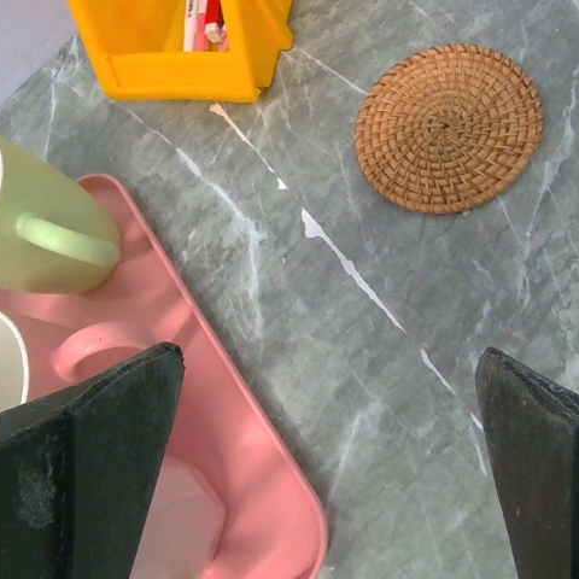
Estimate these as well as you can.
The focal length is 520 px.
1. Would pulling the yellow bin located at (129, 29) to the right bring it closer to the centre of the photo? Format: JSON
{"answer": "yes"}
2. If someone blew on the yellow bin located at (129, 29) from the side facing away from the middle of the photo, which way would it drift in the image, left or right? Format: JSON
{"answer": "right"}
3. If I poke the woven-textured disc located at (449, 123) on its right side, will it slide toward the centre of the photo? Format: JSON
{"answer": "yes"}
